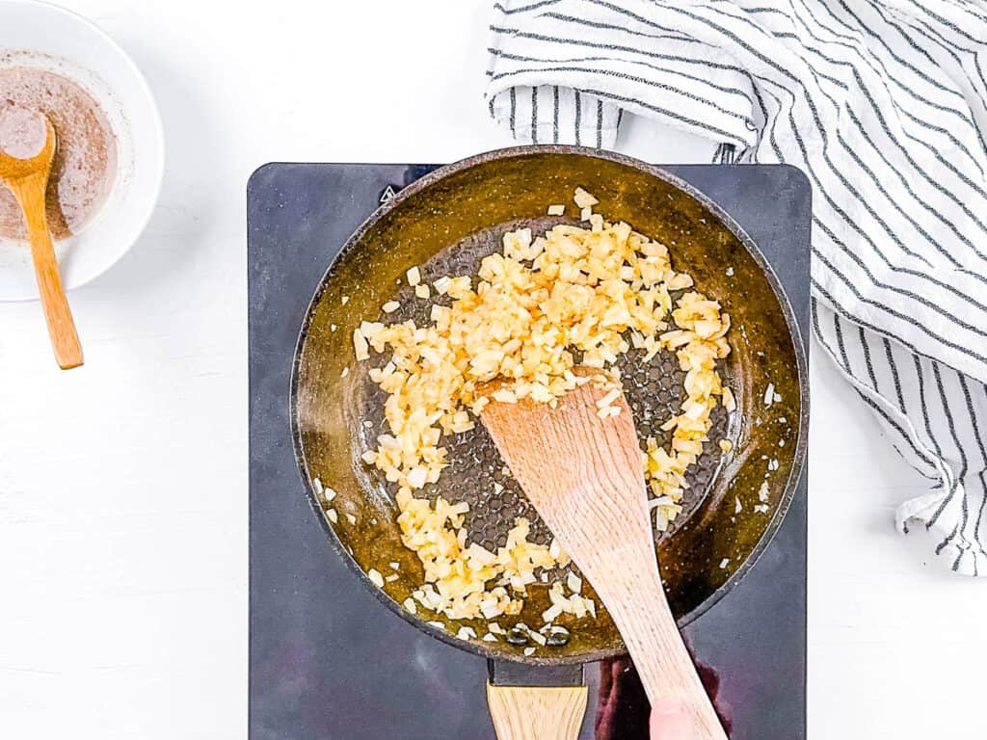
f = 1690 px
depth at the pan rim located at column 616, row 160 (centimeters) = 85.2
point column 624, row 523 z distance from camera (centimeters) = 86.9
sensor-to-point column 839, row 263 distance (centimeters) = 95.9
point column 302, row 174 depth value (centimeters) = 94.0
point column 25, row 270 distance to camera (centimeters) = 95.3
